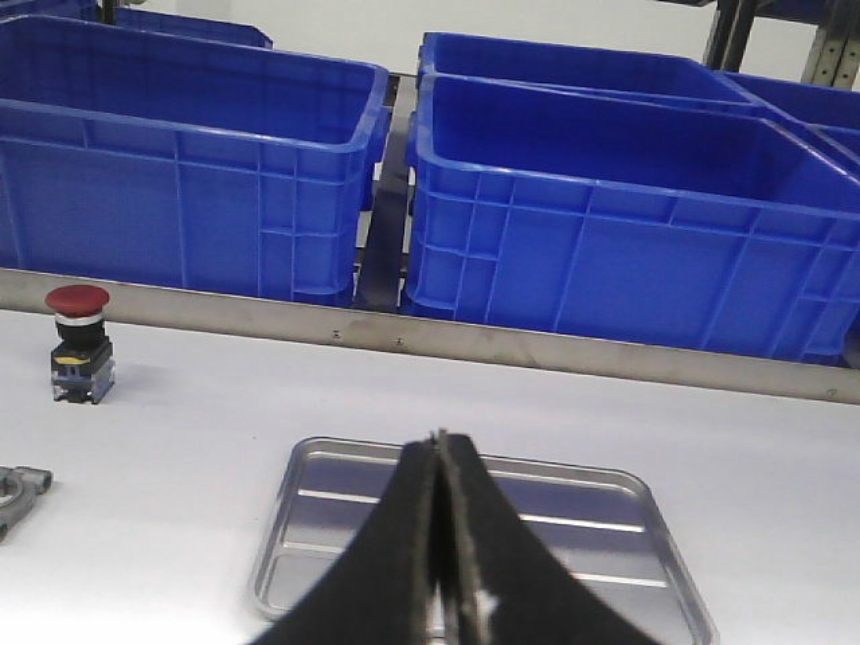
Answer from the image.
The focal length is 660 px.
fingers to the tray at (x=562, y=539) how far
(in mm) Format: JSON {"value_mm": 313}
